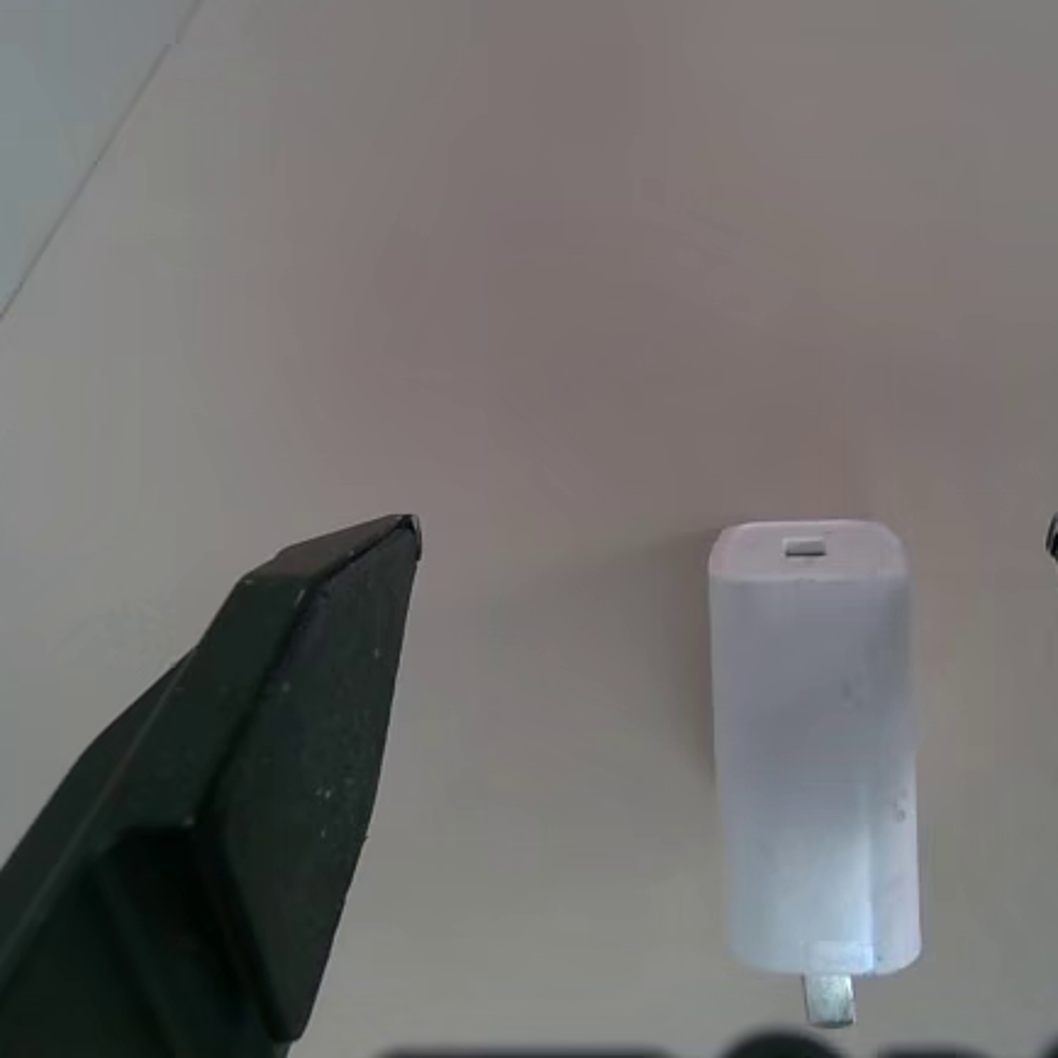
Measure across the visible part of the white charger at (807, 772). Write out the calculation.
Real size ≈ 2.4 cm
Edge pixels: (714, 775), (914, 770)
Apparent size = sqrt((914 - 714)^2 + (775 - 770)^2) = 200 px
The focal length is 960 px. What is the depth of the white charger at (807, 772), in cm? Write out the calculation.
Distance from the camera = focal length * real size / apparent size = 960 * 2.4 / 200 = 11.5 cm
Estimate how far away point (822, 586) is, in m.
0.112
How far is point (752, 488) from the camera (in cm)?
14.0
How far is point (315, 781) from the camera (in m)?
0.072
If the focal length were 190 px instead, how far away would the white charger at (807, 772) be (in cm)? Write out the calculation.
Distance from the camera = focal length * real size / apparent size = 190 * 2.4 / 200 = 2.3 cm
